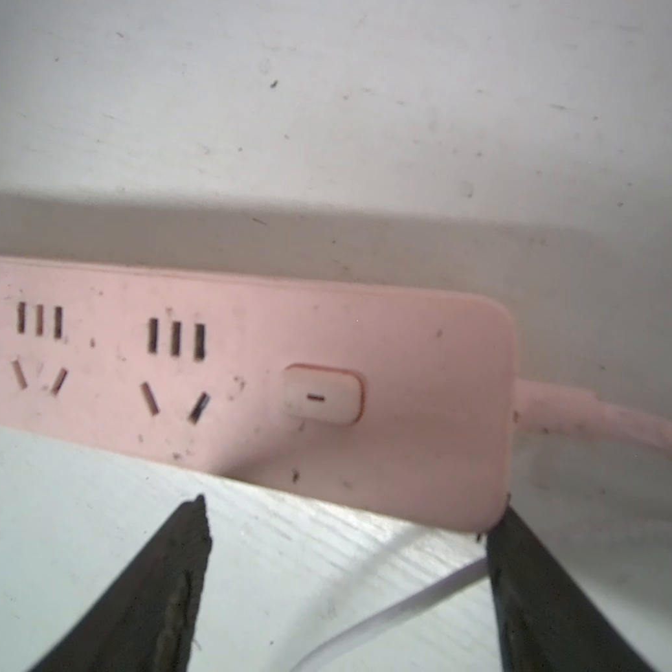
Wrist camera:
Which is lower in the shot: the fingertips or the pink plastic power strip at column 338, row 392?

the fingertips

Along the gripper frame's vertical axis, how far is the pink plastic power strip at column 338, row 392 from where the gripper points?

up by 29 mm

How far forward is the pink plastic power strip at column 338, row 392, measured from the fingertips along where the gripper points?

8 mm

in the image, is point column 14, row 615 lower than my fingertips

yes

